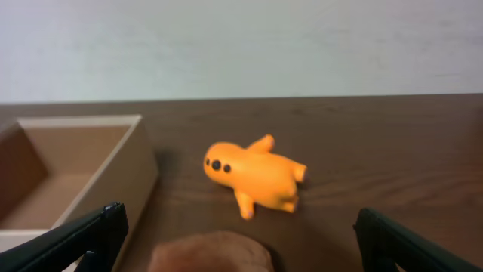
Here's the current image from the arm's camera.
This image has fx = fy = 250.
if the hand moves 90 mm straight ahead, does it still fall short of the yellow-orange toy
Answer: yes
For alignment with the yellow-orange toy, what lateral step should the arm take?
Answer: 24 mm to the right
